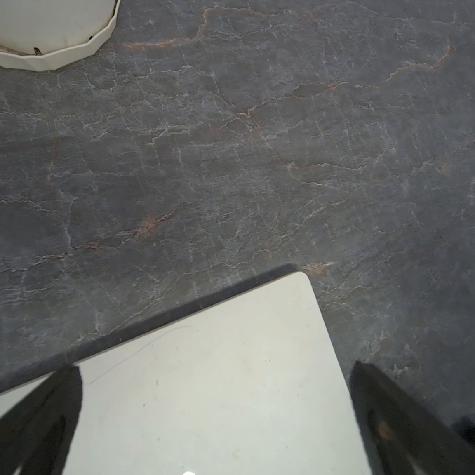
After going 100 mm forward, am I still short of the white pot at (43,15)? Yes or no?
Yes.
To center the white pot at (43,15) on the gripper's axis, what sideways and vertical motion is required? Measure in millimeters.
It's 123 mm to the left and 124 mm up.
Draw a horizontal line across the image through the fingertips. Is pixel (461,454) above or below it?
Pixel (461,454) appears below the fingertips in the image.
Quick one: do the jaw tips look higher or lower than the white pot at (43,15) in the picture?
In the picture, the jaw tips appear lower than the white pot at (43,15).
